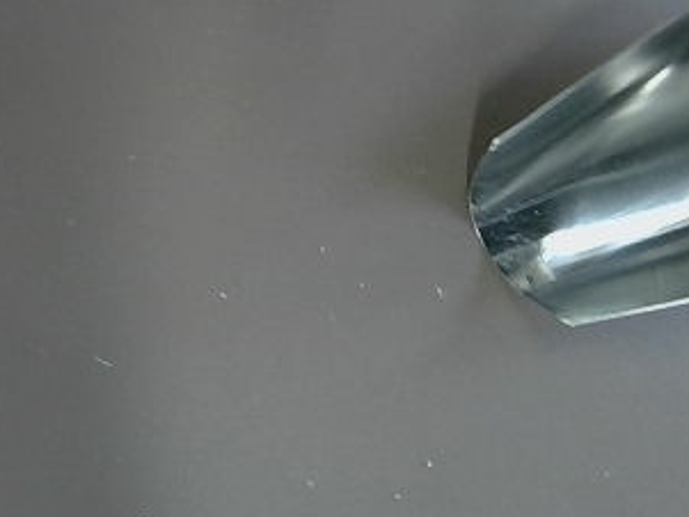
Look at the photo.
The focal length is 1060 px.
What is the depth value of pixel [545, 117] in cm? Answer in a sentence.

Pixel [545, 117] sits 34.2 centimetres from the camera.

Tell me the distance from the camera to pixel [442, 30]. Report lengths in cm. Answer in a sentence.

The camera depth at pixel [442, 30] is 35.3 centimetres.

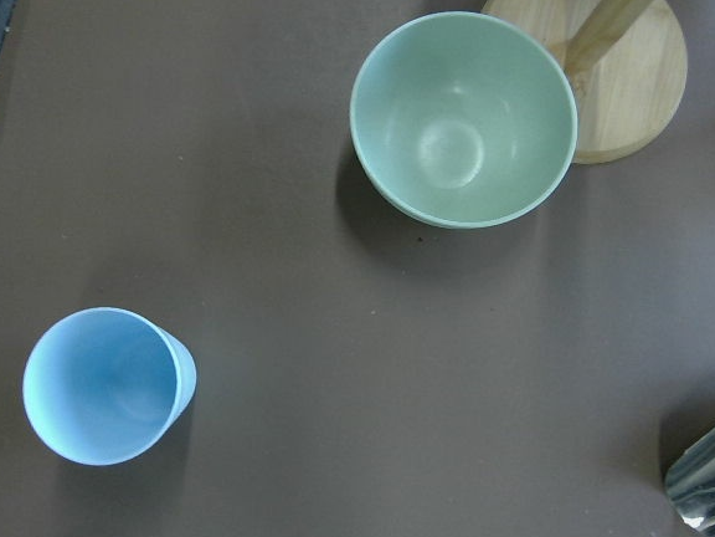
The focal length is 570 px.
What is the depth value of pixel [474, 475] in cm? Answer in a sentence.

Pixel [474, 475] sits 36.1 centimetres from the camera.

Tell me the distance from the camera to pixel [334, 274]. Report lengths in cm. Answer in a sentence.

The camera depth at pixel [334, 274] is 37.8 centimetres.

